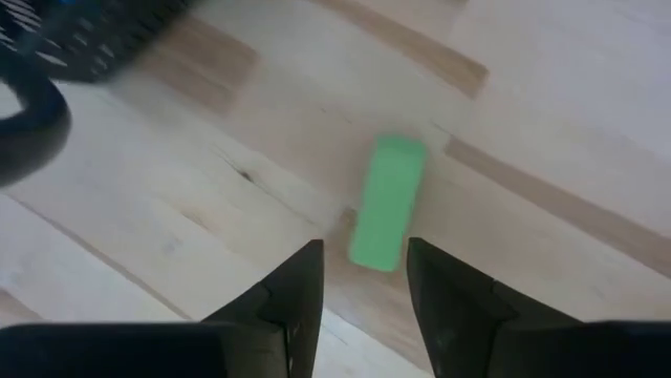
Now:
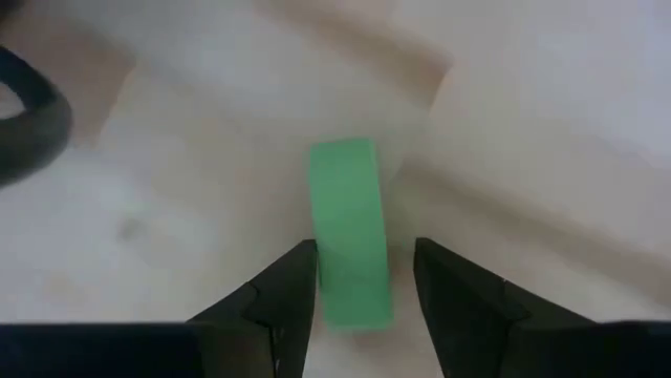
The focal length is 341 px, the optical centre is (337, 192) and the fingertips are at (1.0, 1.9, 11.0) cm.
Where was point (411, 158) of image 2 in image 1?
[455, 138]
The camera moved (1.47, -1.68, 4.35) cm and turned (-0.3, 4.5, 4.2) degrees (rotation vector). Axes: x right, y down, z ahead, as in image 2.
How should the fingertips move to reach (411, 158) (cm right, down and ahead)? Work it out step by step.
Same point in image 1: (455, 138)
Lens distortion: small
With the camera's turn undone = (455, 138) rotated by (0.3, -4.5, -4.2) degrees = (422, 130)
Shift in y = 130 - 158 = -28 px
Pixels from centre = 130 - 192 = -62 px
Depth = (focal length * move down - pixels from centre * move ahead) / shift = (341 * (-1.68) - (-62) * 4.35) / (-28) = (-572.88 - (-269.7)) / (-28) = -303.18 / (-28) = 10.8 cm
Right of the camera = (x - centre x) * depth / focal length = (411 - 337) * 10.8 / 341 = 2.3 cm
Down from the camera = (y - centre y) * depth / focal length = (158 - 192) * 10.8 / 341 = -1.1 cm
Offset = (right, down, depth) - fingertips = (2.3, -1.1, 10.8) - (1.0, 1.9, 11.0) = (1.3, -3.0, -0.2) cm
Between the fingers? no
